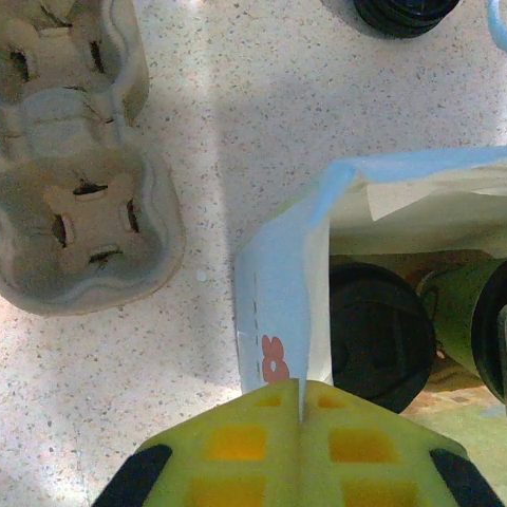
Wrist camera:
the cardboard cup carrier at column 62, row 201 fingertip range: 9.3 inches
